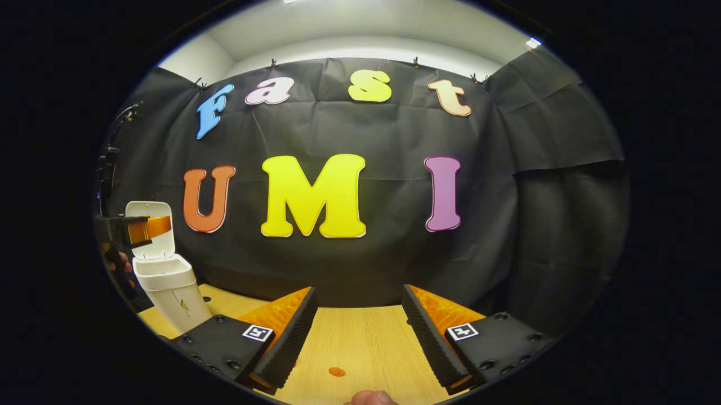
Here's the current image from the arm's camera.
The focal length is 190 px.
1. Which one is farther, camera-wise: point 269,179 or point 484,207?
point 484,207
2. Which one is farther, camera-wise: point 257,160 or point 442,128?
point 442,128
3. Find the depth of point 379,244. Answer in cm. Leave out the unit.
58.0
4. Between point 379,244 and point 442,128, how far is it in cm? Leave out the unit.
58.9
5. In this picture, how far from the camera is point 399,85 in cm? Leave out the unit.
64.1
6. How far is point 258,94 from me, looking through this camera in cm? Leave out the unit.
55.5
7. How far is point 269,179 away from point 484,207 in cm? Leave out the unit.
83.8
